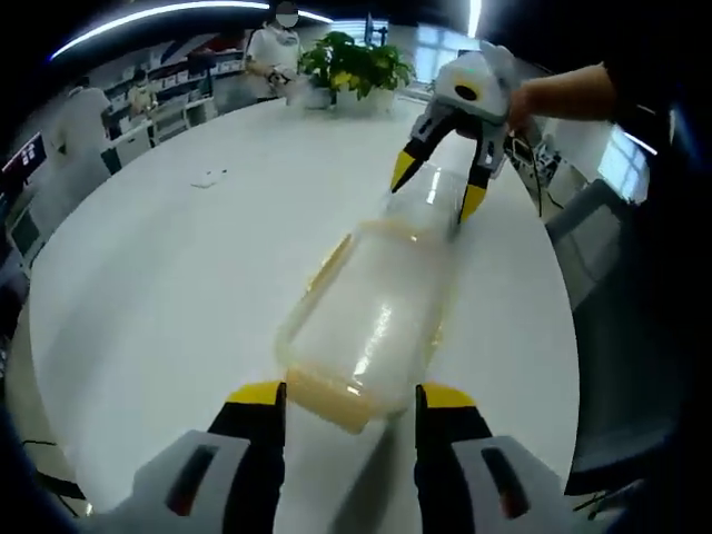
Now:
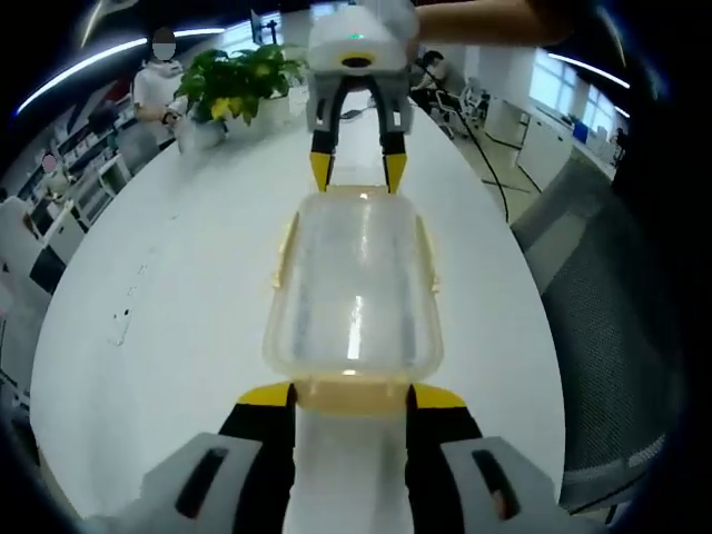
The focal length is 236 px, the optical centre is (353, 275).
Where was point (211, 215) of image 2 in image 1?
[321, 143]
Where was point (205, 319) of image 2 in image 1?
[307, 186]
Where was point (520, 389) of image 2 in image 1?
[540, 307]
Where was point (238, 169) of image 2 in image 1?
[344, 127]
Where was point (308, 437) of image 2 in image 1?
[375, 263]
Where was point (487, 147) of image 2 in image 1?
[546, 206]
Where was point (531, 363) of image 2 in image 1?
[549, 296]
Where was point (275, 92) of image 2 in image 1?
[384, 84]
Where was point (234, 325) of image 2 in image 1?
[333, 193]
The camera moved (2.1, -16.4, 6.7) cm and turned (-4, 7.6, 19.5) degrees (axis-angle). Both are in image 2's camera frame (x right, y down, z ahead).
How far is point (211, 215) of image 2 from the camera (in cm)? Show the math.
Same point in image 1: (321, 143)
Lens distortion: too large to triangulate
Depth by eye ≈ 34.5 cm
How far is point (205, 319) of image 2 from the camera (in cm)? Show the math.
Same point in image 1: (307, 186)
Lens distortion: too large to triangulate
Depth by eye ≈ 22.9 cm
